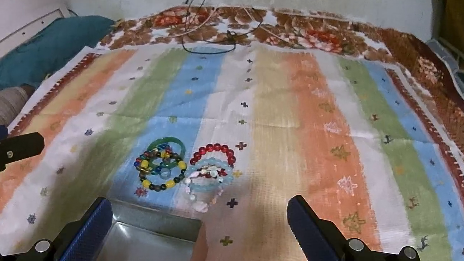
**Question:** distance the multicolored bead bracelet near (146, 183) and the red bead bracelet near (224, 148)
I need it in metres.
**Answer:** ~0.144 m

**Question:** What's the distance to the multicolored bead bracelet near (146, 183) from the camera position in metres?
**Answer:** ~0.341 m

